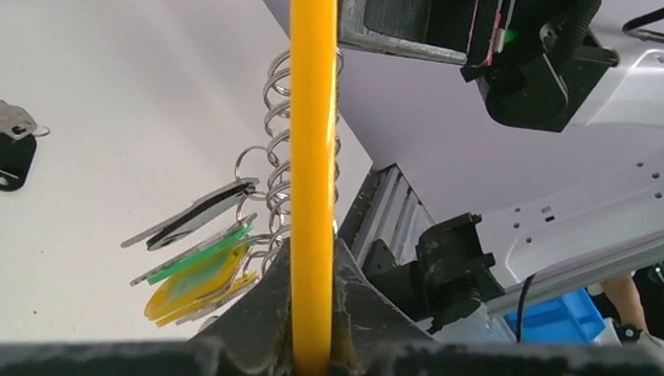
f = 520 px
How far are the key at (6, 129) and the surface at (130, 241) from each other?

approximately 10.3 cm

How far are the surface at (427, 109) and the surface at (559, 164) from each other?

approximately 21.2 cm

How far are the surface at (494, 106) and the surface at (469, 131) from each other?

approximately 49.4 cm

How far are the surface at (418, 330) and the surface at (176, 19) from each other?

approximately 51.9 cm

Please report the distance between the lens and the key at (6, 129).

approximately 31.8 cm

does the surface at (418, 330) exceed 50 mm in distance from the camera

yes

